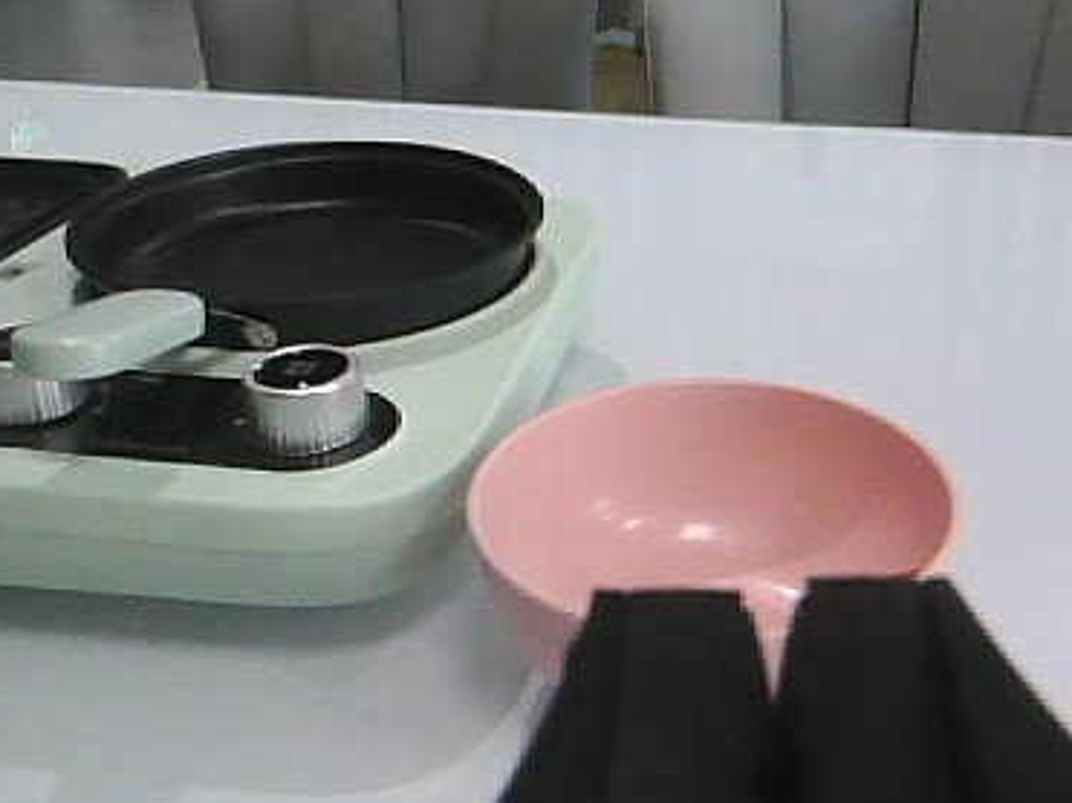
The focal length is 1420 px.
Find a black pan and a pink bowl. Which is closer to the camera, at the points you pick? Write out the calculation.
Black pan: pixel (301, 241), depth: about 55.2 cm
Pink bowl: pixel (694, 480), depth: about 43.9 cm
Compare the depths: 43.9 < 55.2
Answer: pink bowl
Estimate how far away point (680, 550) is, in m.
0.431
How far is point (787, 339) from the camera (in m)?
0.615
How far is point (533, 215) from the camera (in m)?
0.525
